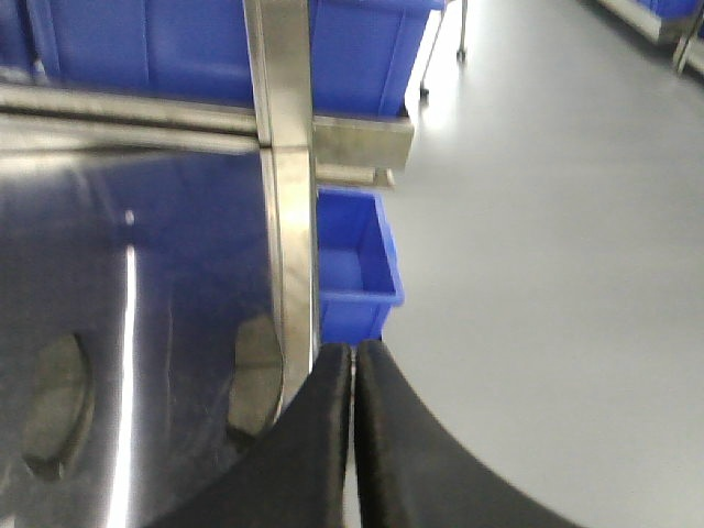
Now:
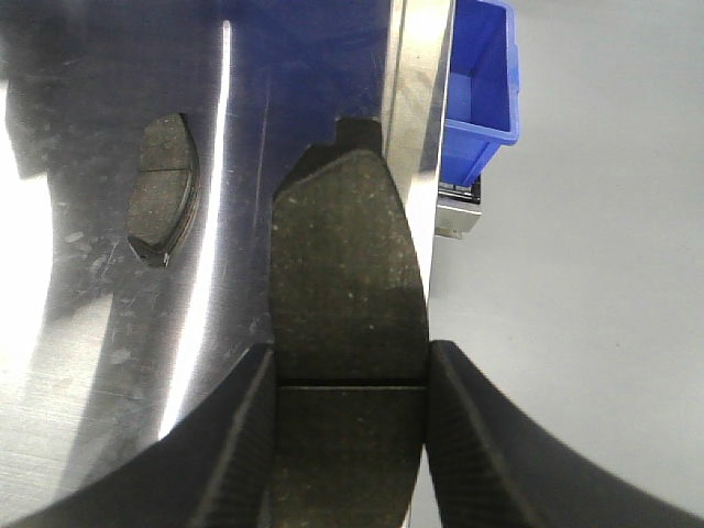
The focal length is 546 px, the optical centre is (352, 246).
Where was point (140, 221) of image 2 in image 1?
[35, 439]
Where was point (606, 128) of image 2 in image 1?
[484, 278]
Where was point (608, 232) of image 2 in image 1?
[509, 372]
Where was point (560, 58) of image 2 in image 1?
[433, 226]
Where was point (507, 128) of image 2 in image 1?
[393, 291]
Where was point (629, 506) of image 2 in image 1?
on the gripper
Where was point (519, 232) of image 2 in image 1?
[430, 386]
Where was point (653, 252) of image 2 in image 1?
[552, 384]
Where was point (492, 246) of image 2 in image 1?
hidden
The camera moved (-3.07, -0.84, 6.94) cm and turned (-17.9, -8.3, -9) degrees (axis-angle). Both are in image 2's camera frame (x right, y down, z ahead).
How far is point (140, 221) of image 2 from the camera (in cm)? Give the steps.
Same point in image 1: (35, 439)
Lens distortion: small
Corrected for the turn = (35, 439) rotated by (17.9, 8.3, 9) degrees = (134, 215)
Shift in x = 134 - 140 = -6 px, too small to triangulate
Depth ~ 33.1 cm
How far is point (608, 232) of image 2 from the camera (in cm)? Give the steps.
Same point in image 1: (509, 372)
Lens distortion: small
Corrected for the turn = (509, 372) rotated by (17.9, 8.3, 9) degrees = (584, 231)
Shift in x = 584 - 608 = -24 px
Pixels from centre = 584 - 352 = 232 px
Depth = (focal length * move right - pixels from centre * move ahead) / shift = (546 * (-3.07) - 232 * 6.94) / (-24) = (-1676.22 - 1610.08) / (-24) = -3286.3 / (-24) = 136.9 cm
